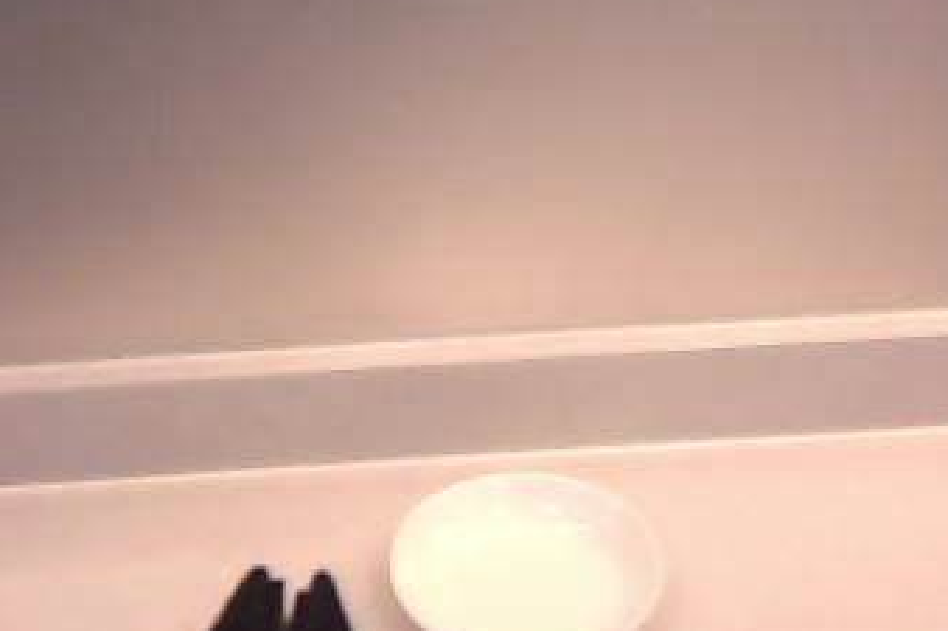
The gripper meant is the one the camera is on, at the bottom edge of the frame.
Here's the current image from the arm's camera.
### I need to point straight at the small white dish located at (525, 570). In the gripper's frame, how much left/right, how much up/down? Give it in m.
Right: 0.047 m, down: 0.325 m.

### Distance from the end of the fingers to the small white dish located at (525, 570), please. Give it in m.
0.427 m.

